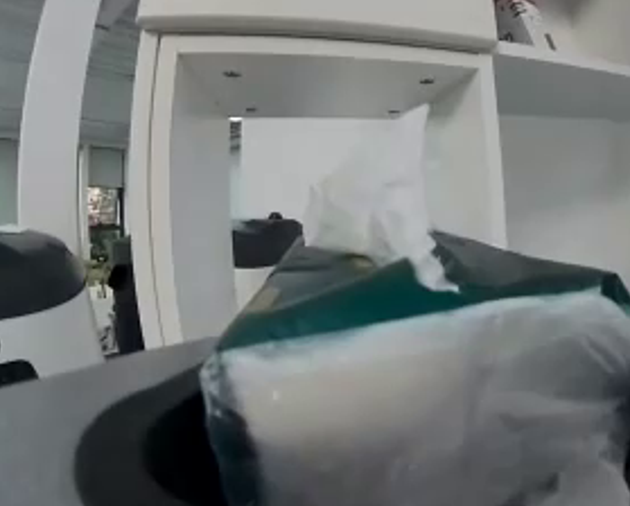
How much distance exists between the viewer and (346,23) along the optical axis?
223mm

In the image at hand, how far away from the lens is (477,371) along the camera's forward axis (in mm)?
71

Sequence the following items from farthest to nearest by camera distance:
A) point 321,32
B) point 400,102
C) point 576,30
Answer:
point 576,30, point 400,102, point 321,32

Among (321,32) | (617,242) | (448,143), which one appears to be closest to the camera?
(321,32)

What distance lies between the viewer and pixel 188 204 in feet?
0.97

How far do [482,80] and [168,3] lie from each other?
0.868 feet

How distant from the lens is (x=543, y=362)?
0.07 metres

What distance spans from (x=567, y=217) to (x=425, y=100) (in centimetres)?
71.9

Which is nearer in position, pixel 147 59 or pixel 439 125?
pixel 147 59

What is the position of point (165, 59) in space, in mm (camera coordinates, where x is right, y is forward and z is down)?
(-120, 235, -135)

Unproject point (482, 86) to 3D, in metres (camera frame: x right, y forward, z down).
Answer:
(0.141, 0.248, -0.144)

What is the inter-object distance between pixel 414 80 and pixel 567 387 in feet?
0.99

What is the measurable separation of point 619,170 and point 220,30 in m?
0.97

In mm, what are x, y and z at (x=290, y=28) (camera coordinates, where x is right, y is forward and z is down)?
(-28, 229, -166)

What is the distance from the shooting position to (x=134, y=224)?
0.25 metres

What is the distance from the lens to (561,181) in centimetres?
76.4

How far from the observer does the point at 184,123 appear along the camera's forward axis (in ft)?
0.89

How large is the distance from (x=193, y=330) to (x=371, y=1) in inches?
11.80

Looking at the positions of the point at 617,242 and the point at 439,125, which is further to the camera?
the point at 617,242

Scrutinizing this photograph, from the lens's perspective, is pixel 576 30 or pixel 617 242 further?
pixel 617 242

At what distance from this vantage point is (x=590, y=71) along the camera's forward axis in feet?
0.82

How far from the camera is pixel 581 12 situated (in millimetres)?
419

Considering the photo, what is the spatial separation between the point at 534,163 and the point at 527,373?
0.89 metres
